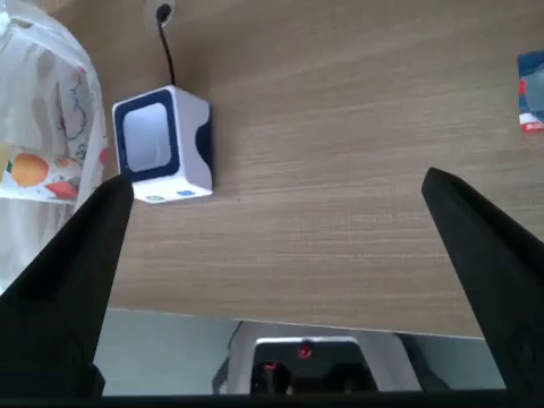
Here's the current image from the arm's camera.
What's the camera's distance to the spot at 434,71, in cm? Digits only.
34.3
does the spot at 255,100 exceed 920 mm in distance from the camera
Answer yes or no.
no
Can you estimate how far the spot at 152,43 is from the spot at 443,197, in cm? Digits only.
50.0
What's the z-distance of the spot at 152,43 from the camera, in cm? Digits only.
50.3
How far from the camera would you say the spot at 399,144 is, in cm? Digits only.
34.8
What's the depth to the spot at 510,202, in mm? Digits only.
308
